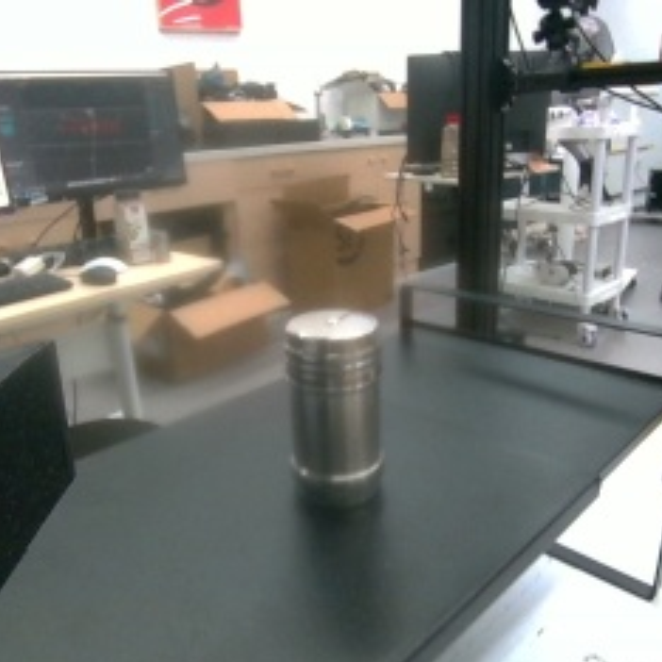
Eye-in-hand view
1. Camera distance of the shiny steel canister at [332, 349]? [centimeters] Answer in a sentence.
The camera sees the shiny steel canister at [332, 349] at a depth of 24.5 cm.
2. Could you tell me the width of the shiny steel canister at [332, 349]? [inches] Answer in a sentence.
The width across the shiny steel canister at [332, 349] works out to 1.4 in.
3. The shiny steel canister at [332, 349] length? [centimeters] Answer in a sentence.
The length of the shiny steel canister at [332, 349] is about 8.4 cm.
